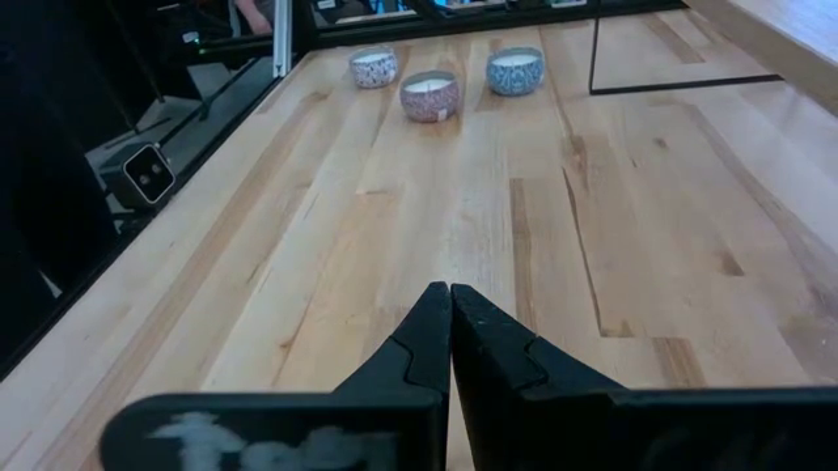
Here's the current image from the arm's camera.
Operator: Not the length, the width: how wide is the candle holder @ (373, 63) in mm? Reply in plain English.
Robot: Around 58 mm, I'd say.
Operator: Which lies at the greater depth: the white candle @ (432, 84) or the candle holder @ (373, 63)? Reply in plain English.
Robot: The candle holder sits farther back.
